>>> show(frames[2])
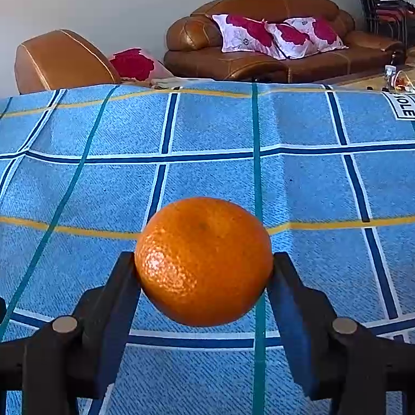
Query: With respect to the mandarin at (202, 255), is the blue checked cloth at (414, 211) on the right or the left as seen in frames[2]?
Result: right
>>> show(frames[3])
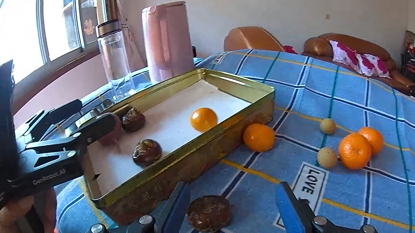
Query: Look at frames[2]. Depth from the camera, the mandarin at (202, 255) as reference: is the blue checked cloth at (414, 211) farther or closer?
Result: farther
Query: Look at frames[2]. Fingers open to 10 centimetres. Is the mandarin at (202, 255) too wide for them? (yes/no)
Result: no
